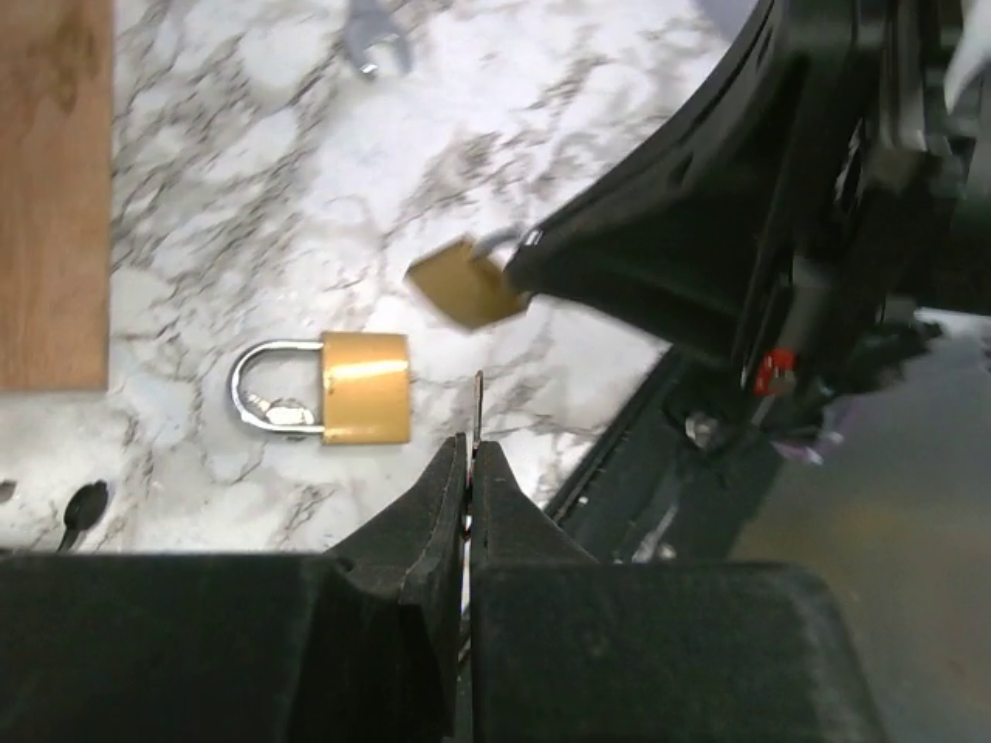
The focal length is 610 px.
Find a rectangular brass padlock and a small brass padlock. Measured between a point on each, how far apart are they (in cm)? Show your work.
Rectangular brass padlock: at (462, 282), depth ≈ 21.9 cm
Small brass padlock: at (363, 364), depth ≈ 35.3 cm
Offset across the image ≈ 7.1 cm
Depth offset = 35.3 - 21.9 = 13.4 cm
Distance = √(offset across the image² + depth offset²) = √(7.1² + 13.4²) = 15.2 cm
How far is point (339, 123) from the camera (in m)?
0.401
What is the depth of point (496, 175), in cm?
44.4
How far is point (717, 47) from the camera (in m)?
0.584
